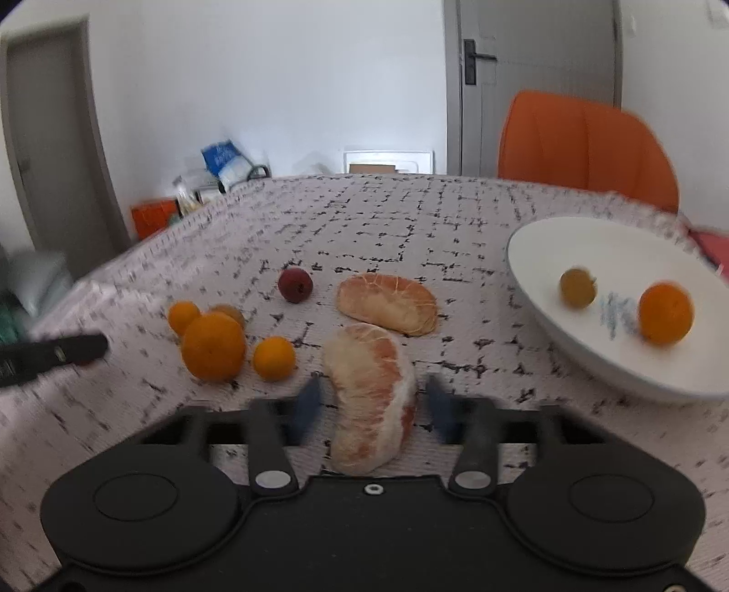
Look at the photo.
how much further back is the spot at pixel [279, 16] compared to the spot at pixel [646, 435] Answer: 1.174 meters.
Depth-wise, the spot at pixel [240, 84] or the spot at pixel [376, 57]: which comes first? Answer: The spot at pixel [376, 57].
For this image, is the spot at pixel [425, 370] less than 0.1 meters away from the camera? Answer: No.
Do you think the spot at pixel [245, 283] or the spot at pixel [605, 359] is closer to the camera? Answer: The spot at pixel [605, 359].
